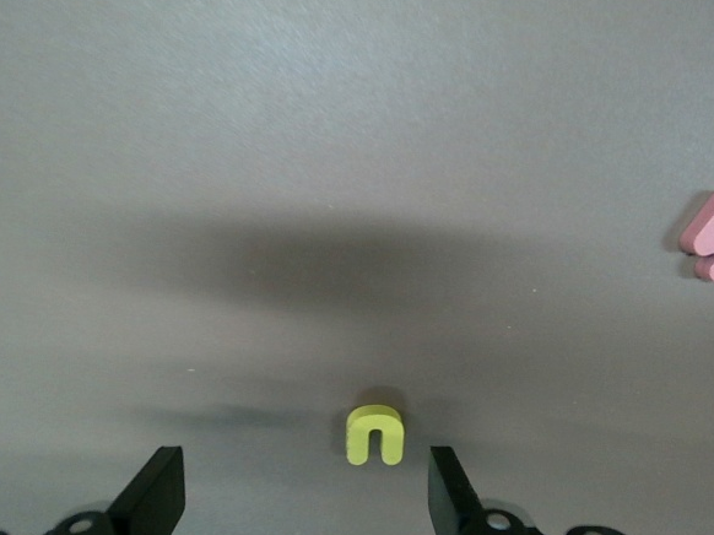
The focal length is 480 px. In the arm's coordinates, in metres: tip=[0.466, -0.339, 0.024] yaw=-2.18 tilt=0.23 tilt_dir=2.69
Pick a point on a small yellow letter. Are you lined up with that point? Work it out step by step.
Small yellow letter: pixel (369, 417)
Going straight down, the gripper lands at: (308, 406)
Offset right in the picture ≈ 0.025 m
Offset up in the picture ≈ -0.003 m
Picture right, in the arm's axes = (cos(yaw), sin(yaw)) = (cos(-2.18), sin(-2.18)) = (-0.572, -0.820)
Picture up, in the arm's axes = (-sin(yaw), cos(yaw)) = (0.820, -0.572)
Move = offset right × picture right + offset up × picture up = 0.025 × (-0.572, -0.820) + (-0.003) × (0.820, -0.572) = (-0.017, -0.019) m
New position = tip + move = (0.466, -0.339) + (-0.017, -0.019) = (0.449, -0.358) m
Length of the move = √((-0.017)² + (-0.019)²) = 0.025 m
Lined up (within 0.02 m)? 0.025 ≥ 0.02, so no
